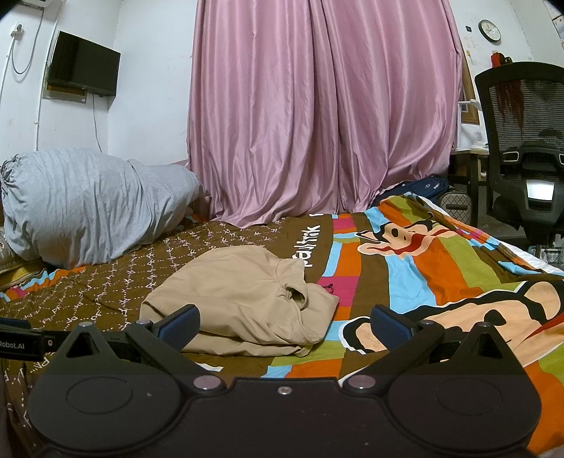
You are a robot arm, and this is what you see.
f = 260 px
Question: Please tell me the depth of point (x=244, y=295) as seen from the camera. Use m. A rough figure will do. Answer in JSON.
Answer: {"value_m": 0.41}

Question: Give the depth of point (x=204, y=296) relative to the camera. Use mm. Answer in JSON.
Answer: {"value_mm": 381}

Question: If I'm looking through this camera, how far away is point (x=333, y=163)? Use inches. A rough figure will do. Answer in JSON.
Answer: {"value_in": 53}

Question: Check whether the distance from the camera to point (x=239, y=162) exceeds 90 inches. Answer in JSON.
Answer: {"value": false}

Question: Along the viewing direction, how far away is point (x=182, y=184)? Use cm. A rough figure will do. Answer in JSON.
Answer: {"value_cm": 119}

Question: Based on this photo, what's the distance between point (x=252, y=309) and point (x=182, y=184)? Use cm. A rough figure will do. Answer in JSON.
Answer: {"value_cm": 102}

